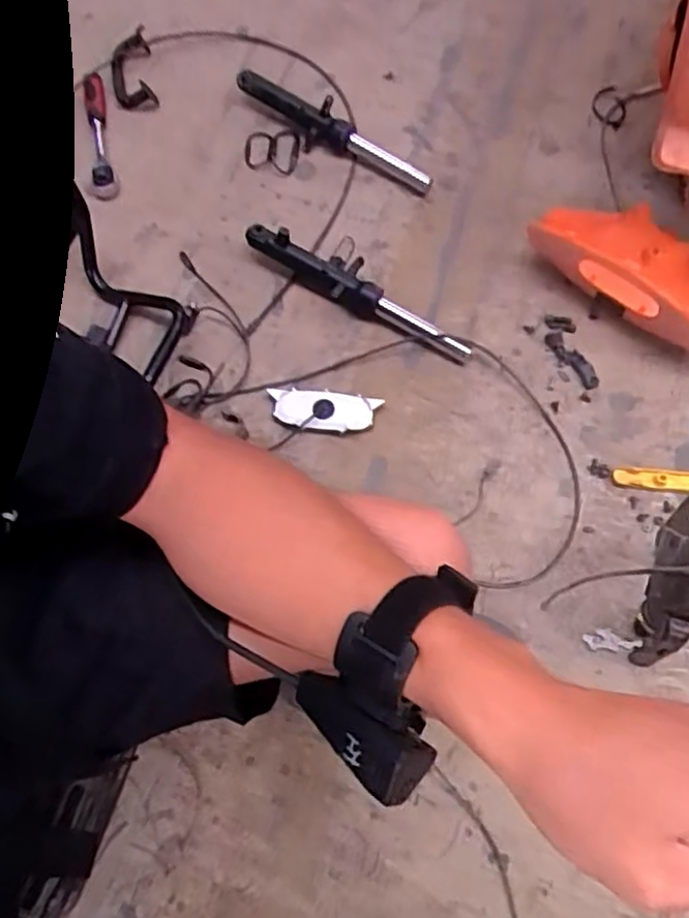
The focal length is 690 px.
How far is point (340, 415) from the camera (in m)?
0.92
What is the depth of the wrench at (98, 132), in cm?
108.5
